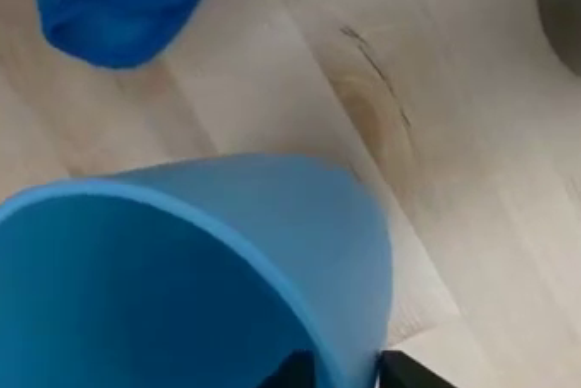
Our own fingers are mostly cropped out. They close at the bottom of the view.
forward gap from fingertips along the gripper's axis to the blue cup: 1.5 inches
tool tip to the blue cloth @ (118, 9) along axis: 3.2 inches
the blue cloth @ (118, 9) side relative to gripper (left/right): left
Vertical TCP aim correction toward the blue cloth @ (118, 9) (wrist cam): up
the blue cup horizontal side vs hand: left
